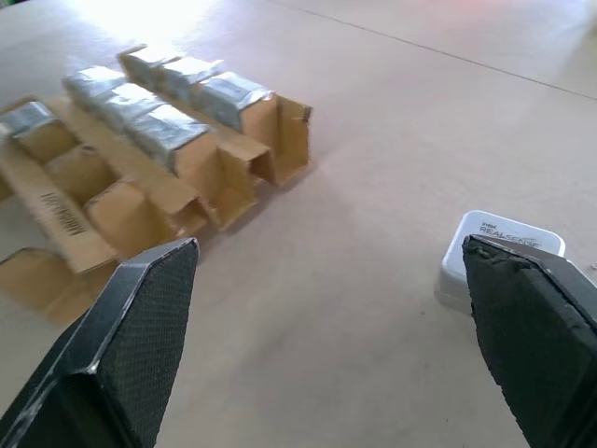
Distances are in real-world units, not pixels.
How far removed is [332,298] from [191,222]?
0.089 m

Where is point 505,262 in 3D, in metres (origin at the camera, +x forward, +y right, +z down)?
(0.079, 0.046, 0.009)

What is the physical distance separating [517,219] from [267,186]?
134 mm

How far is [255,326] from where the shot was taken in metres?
0.160

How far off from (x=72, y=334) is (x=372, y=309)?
120 millimetres

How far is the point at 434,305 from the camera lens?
0.498 ft

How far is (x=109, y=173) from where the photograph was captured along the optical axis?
21.3 cm

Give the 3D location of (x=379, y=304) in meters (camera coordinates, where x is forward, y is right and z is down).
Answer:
(0.157, 0.036, 0.035)

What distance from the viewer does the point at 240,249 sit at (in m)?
0.192

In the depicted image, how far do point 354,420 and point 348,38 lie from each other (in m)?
0.314

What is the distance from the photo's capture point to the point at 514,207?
0.181 meters

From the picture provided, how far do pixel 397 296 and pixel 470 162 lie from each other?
97 millimetres

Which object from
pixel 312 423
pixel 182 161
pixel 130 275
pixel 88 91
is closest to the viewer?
pixel 130 275

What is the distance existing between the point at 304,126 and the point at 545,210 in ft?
0.426

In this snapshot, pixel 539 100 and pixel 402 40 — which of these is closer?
pixel 539 100

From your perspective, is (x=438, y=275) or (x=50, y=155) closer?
(x=438, y=275)

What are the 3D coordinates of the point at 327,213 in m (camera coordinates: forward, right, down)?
(0.199, 0.018, -0.005)

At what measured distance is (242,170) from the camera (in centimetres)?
19.5

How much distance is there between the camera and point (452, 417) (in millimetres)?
109

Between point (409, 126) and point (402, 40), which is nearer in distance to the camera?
point (409, 126)

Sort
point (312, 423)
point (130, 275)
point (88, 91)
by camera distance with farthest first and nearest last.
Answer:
point (88, 91)
point (312, 423)
point (130, 275)

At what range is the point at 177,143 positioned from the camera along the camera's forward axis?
18.7 cm

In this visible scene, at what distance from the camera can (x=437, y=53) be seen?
292 millimetres
